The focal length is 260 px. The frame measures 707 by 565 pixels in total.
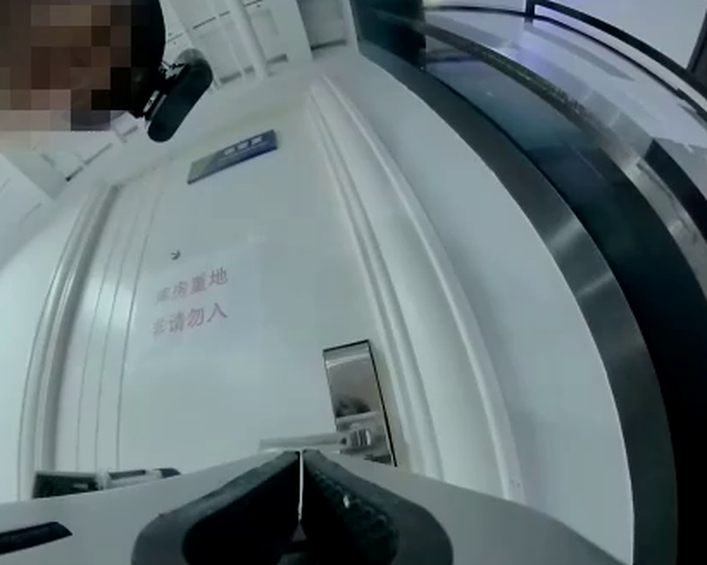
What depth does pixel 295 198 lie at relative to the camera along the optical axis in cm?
49.4

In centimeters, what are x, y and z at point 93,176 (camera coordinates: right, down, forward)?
(-108.7, -53.1, 77.2)

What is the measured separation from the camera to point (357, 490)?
0.209 feet

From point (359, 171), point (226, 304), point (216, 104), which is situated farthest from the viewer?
point (216, 104)

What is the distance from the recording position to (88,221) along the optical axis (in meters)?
0.56

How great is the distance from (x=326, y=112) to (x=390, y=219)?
0.41 m

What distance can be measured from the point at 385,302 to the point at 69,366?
2.244 feet

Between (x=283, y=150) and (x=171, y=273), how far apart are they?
1.268 feet

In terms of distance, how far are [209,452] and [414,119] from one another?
748mm

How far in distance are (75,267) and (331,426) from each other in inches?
31.11

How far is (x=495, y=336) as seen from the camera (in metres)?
0.31

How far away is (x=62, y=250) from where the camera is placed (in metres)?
0.48

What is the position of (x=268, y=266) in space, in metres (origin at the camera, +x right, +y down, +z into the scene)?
(-0.140, -0.030, 0.418)

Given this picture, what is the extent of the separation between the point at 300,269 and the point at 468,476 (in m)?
0.35

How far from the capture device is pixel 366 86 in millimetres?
691

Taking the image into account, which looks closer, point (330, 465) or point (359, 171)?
point (330, 465)

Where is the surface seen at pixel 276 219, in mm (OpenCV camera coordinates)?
(-139, -121, 472)

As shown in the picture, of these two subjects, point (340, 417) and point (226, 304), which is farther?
point (226, 304)

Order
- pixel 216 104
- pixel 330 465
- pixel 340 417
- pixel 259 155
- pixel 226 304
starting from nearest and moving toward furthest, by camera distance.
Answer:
pixel 330 465 < pixel 340 417 < pixel 226 304 < pixel 259 155 < pixel 216 104

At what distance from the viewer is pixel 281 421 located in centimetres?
29.2

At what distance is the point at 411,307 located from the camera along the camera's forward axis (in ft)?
1.06

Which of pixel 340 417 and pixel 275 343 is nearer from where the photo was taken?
pixel 340 417

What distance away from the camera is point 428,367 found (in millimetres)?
286
